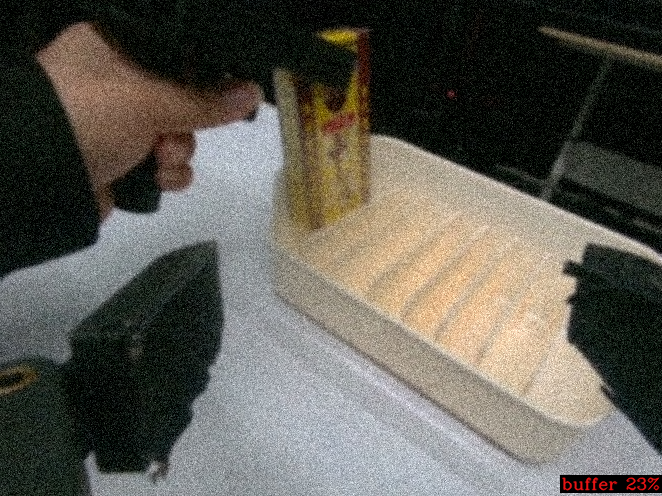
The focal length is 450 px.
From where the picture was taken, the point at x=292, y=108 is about 257 mm away.
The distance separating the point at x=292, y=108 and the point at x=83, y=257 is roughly 199 mm.
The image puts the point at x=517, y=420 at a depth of 229 mm.
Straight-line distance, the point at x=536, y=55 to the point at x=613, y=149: 563 mm.
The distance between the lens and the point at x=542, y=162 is 1934 mm.
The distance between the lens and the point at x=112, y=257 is 342 mm.
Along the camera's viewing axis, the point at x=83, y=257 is 337 mm out.
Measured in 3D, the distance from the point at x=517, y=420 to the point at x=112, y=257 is 296 mm.
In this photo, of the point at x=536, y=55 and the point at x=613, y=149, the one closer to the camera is the point at x=536, y=55.
